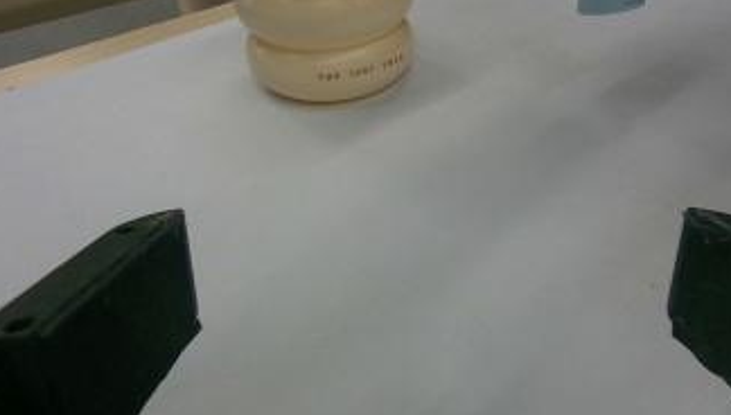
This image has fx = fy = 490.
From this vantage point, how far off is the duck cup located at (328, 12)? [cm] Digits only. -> 24.7
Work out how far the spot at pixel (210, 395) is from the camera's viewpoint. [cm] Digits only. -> 15.9
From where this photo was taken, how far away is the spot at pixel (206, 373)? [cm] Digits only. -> 16.5
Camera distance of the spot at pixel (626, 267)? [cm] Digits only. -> 18.4
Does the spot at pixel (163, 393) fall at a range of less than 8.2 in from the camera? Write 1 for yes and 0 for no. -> 1
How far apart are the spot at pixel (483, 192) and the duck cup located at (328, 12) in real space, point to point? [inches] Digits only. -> 4.8
